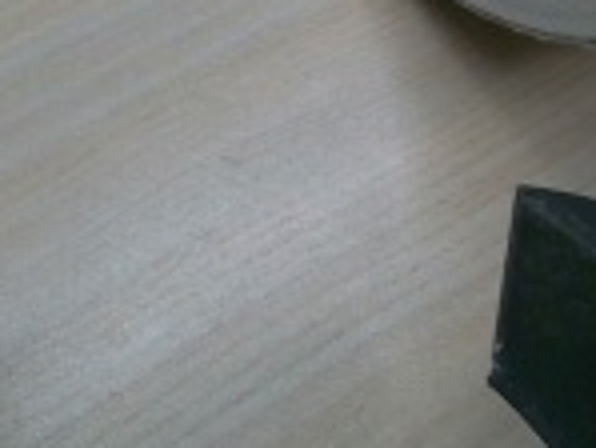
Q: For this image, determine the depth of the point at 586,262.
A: 8.7 cm
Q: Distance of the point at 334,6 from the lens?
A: 15.4 cm
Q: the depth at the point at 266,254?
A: 13.1 cm
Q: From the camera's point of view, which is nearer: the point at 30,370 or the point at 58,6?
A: the point at 30,370
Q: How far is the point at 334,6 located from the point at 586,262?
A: 8.1 cm
